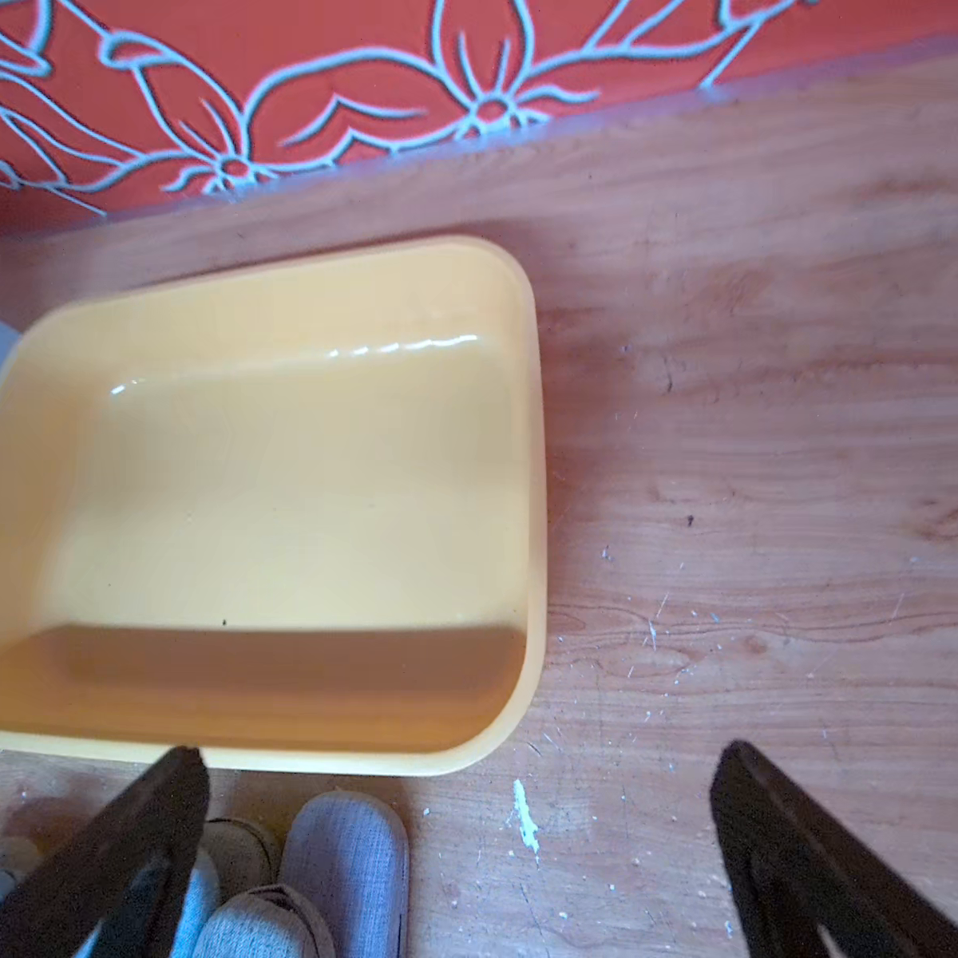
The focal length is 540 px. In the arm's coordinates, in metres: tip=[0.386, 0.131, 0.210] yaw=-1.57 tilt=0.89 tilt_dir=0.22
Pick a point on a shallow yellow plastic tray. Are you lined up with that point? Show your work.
Shallow yellow plastic tray: at (240, 564)
Going straight down, the gripper lands at: (567, 734)
Error right in the picture ≈ -0.202 m
Error up in the picture ≈ 0.091 m
Picture right, in the arm's axes = (cos(yaw), sin(yaw)) = (cos(-1.57), sin(-1.57)) = (0.001, -1.000)
Picture up, in the arm's axes = (-sin(yaw), cos(yaw)) = (1.000, 0.001)
Move = error right · picture right + error up · picture up = -0.202 · (0.001, -1.000) + 0.091 · (1.000, 0.001) = (0.091, 0.202) m
Goal = tip + move = (0.386, 0.131) + (0.091, 0.202) = (0.477, 0.333) m
Distance to move = √(0.091² + 0.202²) = 0.222 m
Lined up (within 0.02 m)? 0.222 ≥ 0.02, so no
